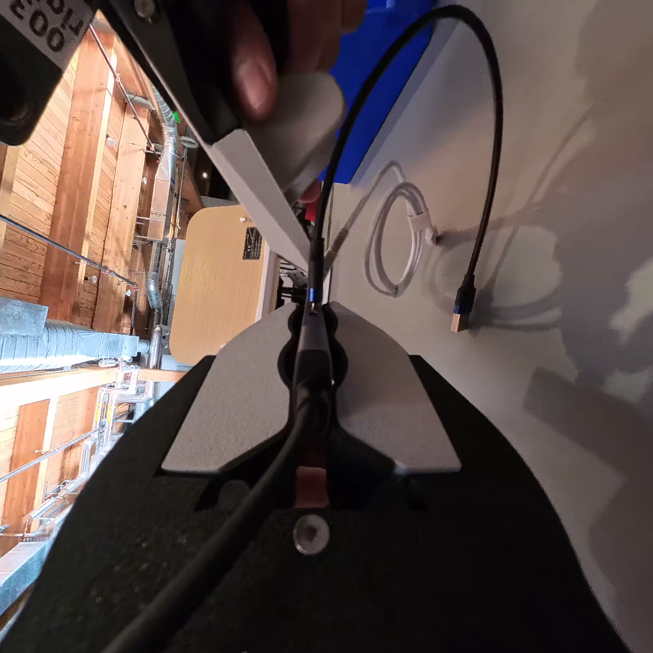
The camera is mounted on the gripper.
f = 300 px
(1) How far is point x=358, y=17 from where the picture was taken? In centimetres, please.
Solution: About 13.6 cm.
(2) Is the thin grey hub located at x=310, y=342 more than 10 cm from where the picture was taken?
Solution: No.
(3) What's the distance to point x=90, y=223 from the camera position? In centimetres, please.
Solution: About 375.1 cm.
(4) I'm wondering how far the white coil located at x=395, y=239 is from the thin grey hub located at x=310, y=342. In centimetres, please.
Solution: About 26.8 cm.
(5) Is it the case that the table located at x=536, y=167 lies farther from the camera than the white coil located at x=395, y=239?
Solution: No.
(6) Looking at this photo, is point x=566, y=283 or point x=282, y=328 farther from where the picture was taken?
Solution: Point x=566, y=283.
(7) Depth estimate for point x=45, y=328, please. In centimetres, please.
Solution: About 250.4 cm.
